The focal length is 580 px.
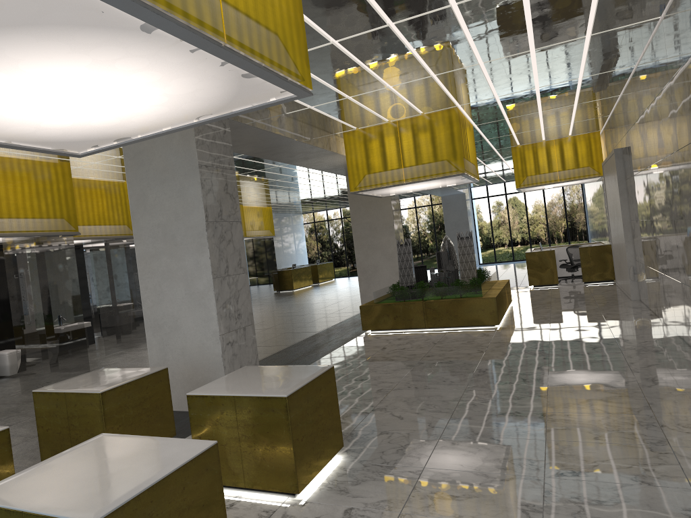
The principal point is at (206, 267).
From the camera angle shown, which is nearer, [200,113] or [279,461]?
[200,113]

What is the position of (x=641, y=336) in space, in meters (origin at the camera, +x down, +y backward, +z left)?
(1.46, -12.13, -9.18)

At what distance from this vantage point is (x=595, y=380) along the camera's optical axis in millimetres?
9313

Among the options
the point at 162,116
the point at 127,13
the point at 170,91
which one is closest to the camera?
the point at 127,13

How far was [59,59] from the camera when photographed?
3.93 m

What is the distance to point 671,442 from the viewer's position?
650 cm

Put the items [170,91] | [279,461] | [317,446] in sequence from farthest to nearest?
1. [317,446]
2. [279,461]
3. [170,91]

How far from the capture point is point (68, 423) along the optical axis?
7.79m

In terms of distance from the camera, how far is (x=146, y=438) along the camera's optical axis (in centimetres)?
516

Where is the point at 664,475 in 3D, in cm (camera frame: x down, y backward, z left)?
(207, -574, -456)

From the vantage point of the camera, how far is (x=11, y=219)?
1418 centimetres

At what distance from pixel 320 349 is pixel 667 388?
7834 millimetres

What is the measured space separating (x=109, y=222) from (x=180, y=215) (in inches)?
388

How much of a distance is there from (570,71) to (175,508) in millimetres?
13396

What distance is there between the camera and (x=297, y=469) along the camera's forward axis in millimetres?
6118

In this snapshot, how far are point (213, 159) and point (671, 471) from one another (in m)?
7.67

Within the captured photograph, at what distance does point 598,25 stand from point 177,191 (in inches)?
308

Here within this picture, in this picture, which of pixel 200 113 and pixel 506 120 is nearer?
pixel 200 113

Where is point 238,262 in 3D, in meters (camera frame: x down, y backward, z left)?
(-0.11, -10.91, -0.63)

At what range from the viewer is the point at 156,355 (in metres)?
10.8

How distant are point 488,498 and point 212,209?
6257 mm

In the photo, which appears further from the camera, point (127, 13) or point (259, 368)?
point (259, 368)

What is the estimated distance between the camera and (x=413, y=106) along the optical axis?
14.6 metres
